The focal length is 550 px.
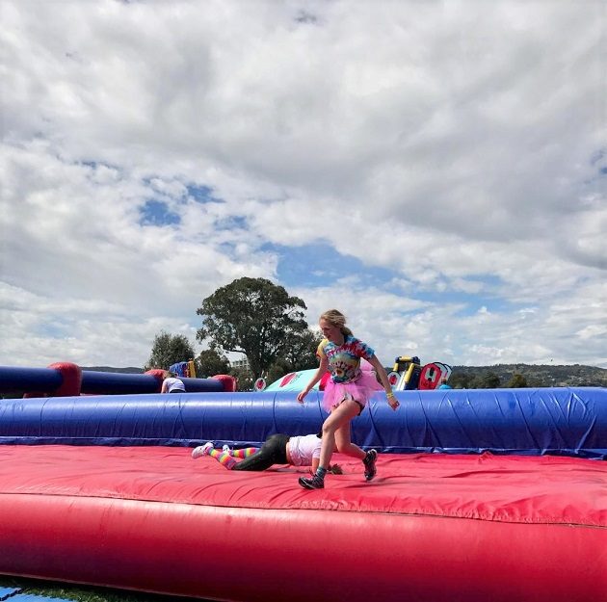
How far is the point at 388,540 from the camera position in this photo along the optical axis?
7.59 feet

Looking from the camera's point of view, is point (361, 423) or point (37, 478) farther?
point (361, 423)

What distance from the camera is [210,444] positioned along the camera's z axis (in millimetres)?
4410

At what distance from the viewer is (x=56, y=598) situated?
2857 millimetres

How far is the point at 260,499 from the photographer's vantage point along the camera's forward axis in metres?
2.62

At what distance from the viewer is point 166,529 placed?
264cm

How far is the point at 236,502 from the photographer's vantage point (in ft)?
8.65

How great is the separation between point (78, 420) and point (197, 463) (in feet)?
7.54

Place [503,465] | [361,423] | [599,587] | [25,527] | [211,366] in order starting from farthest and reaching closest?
1. [211,366]
2. [361,423]
3. [503,465]
4. [25,527]
5. [599,587]

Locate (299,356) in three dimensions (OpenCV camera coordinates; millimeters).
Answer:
(-264, 3406, 33719)

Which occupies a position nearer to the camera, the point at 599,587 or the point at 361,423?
the point at 599,587

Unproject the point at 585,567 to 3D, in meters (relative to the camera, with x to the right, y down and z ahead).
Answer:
(1.05, 0.99, 2.06)

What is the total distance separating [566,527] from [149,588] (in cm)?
193

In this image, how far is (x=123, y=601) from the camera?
280cm

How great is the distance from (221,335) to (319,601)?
31589 mm

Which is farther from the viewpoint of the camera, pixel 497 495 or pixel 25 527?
pixel 25 527

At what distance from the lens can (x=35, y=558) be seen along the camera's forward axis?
295 centimetres

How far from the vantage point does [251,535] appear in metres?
2.49

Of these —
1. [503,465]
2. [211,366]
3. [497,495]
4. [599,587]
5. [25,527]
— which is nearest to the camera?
[599,587]

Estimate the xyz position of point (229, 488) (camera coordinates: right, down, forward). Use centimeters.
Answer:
(-37, 93, 275)

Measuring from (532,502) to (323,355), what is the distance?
1.46 m

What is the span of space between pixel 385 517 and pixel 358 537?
144 mm

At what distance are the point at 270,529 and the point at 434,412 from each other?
2.41 meters
